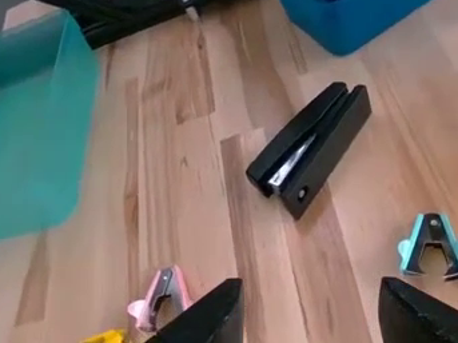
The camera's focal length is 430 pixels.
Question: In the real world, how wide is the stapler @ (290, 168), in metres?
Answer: 0.052 m wide.

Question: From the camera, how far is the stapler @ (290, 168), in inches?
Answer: Roughly 13.8 in from the viewpoint.

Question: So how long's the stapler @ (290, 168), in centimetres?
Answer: About 11.1 cm, I think.

